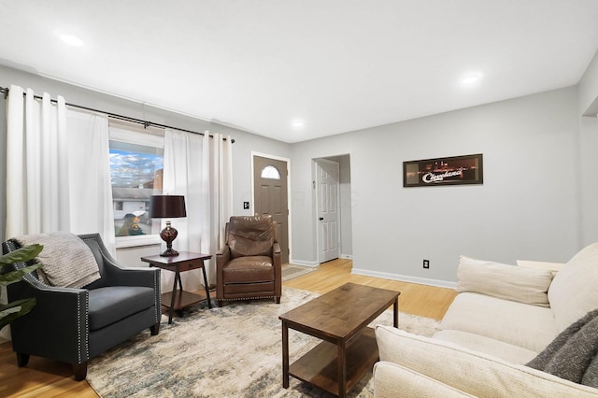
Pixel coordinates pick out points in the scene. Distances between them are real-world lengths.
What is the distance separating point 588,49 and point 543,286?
206 centimetres

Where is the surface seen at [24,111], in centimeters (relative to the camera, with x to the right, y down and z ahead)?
(-250, -80, 248)

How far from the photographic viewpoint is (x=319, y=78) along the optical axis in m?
2.76

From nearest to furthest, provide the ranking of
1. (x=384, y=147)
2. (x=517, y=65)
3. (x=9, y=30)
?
(x=9, y=30) → (x=517, y=65) → (x=384, y=147)

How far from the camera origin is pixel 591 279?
1.32m

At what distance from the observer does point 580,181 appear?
116 inches

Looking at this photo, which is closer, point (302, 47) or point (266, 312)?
point (302, 47)

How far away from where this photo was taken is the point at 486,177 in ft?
11.6

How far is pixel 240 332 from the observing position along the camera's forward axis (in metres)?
2.53

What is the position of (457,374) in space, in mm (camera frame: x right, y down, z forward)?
(395, 437, 678)

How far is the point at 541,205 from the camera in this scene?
318cm

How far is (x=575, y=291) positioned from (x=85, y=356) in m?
2.98

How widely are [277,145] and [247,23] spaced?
10.9 feet

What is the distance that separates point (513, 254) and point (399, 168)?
181 cm

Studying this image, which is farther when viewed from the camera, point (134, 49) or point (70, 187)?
point (70, 187)

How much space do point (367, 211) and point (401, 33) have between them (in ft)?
9.55

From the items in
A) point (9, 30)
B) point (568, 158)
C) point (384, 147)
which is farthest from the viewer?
point (384, 147)

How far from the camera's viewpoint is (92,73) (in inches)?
101

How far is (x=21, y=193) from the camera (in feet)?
7.93

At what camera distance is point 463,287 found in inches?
84.6

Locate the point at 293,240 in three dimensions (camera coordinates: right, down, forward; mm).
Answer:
(-103, 830, 5430)

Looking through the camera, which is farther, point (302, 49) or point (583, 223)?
point (583, 223)

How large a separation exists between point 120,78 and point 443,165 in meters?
4.04
